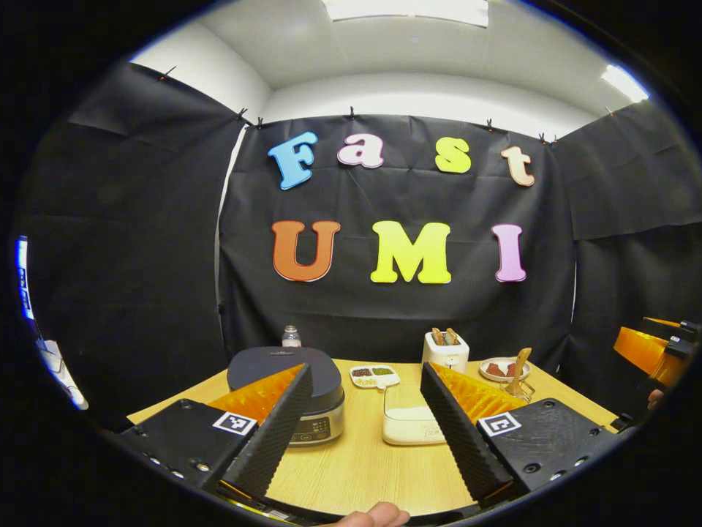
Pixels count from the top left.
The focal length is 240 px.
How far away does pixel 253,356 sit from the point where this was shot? 414 mm
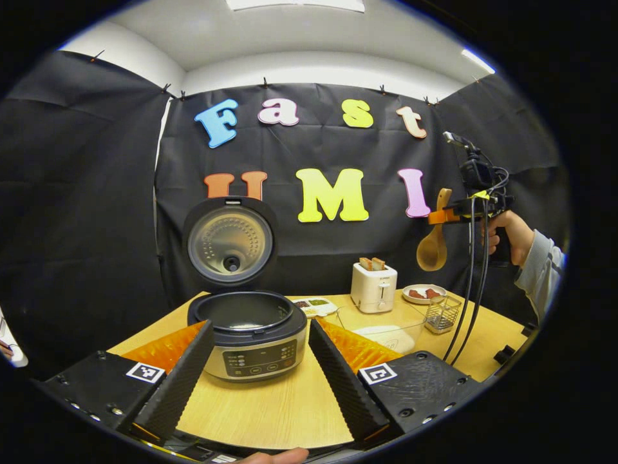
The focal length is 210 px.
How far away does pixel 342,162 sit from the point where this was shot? 924 mm
